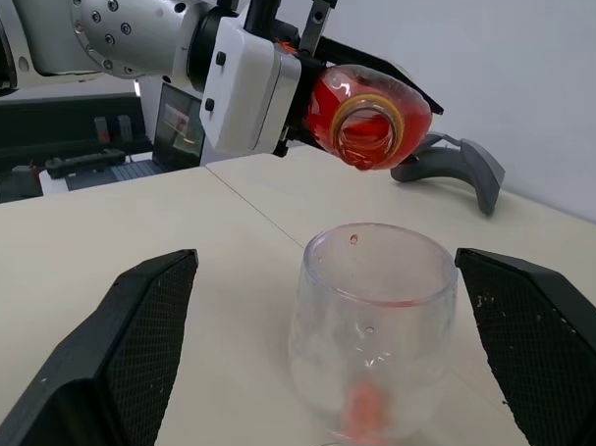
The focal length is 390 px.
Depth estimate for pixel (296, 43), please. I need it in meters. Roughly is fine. Looks like 0.21m.
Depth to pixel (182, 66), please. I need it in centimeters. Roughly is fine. Around 20cm.
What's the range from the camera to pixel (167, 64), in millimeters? 206mm or so.
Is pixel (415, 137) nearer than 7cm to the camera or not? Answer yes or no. no
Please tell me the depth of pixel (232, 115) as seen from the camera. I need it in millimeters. 166mm or so.
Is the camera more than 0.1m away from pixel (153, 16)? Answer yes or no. yes
